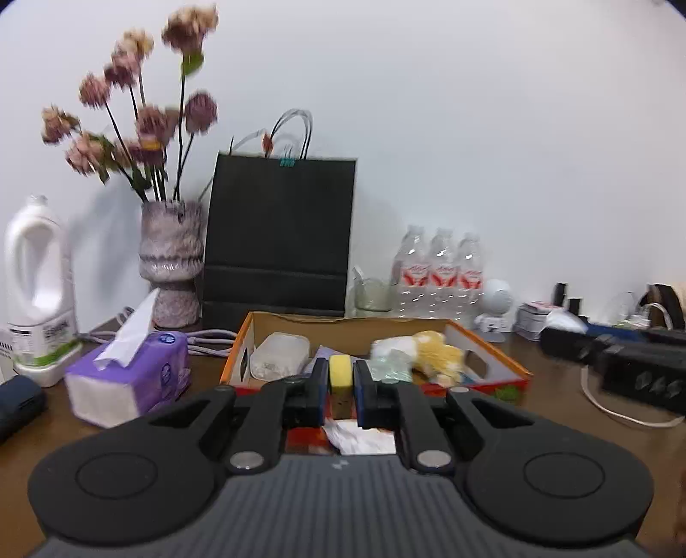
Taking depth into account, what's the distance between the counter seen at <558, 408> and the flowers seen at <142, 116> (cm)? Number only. 75.4
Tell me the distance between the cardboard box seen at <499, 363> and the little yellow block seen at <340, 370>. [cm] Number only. 32.6
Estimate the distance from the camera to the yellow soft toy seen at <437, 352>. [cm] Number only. 43.7
